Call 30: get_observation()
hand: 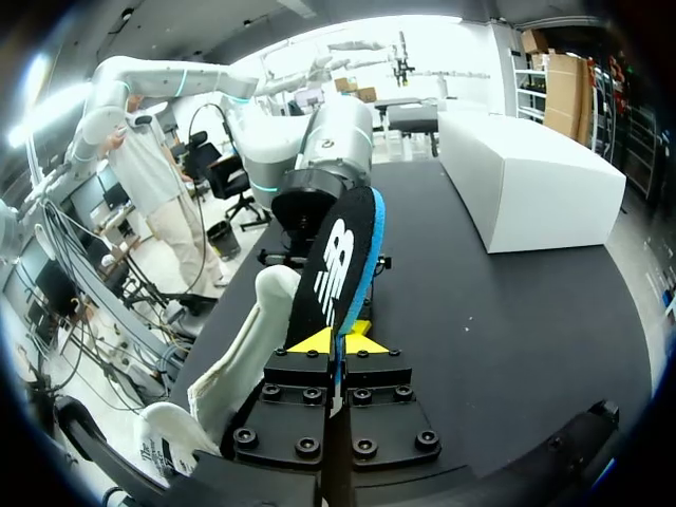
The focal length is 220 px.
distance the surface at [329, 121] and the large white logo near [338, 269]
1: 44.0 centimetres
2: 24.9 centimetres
2: 24.9 centimetres
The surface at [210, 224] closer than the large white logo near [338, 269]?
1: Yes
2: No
2: No
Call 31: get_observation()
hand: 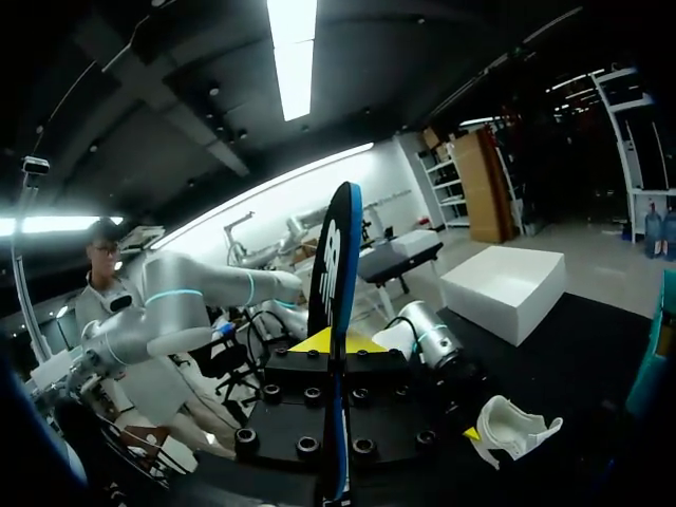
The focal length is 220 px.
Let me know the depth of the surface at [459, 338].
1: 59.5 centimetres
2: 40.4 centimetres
1: 59.5 centimetres
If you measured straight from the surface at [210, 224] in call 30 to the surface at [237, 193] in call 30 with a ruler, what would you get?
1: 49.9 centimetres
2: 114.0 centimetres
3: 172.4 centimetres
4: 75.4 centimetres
4: 75.4 centimetres
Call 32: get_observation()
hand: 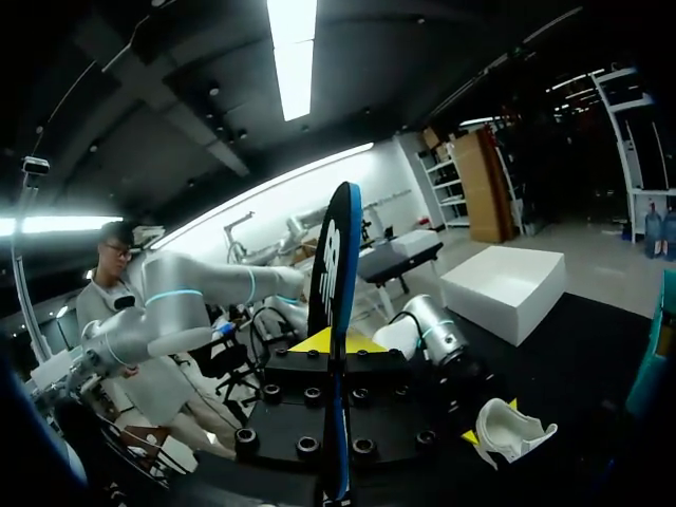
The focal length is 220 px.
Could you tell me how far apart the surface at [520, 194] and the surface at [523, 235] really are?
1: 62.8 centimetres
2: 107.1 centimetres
1: 62.8 centimetres
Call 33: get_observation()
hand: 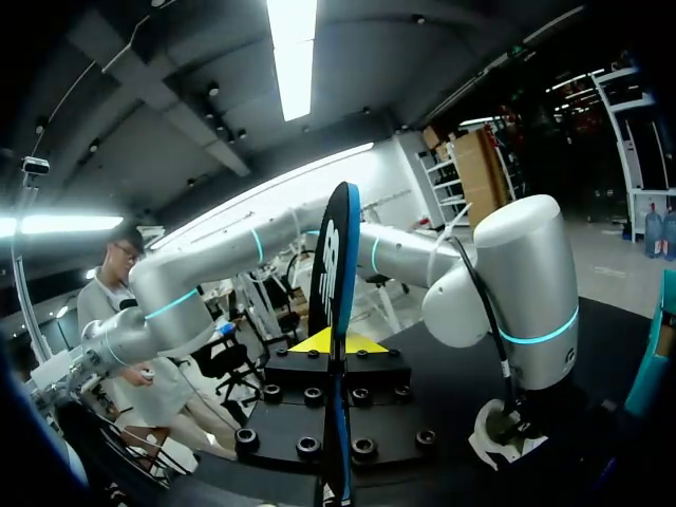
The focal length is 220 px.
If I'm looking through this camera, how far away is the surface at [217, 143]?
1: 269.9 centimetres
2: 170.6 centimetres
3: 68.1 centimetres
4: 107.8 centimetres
1: 269.9 centimetres
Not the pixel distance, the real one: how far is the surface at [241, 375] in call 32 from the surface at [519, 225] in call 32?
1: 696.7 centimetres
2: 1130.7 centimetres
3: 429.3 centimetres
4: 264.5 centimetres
3: 429.3 centimetres
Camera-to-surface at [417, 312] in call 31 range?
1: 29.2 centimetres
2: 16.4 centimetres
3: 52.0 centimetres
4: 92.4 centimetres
3: 52.0 centimetres
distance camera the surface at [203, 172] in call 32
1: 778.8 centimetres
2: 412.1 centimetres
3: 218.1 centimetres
2: 412.1 centimetres
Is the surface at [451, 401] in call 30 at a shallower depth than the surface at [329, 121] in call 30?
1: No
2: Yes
2: Yes
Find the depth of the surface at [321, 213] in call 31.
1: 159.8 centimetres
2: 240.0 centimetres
1: 159.8 centimetres
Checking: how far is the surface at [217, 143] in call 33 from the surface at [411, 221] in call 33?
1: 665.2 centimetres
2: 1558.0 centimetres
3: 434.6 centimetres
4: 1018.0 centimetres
3: 434.6 centimetres
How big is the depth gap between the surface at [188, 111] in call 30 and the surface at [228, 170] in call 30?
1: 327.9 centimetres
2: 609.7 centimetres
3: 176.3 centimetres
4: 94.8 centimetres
3: 176.3 centimetres
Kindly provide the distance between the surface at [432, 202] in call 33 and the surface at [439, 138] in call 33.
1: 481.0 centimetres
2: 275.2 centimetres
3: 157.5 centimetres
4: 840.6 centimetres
3: 157.5 centimetres
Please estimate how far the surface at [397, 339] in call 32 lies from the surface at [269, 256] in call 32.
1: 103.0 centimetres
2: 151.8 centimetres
2: 151.8 centimetres
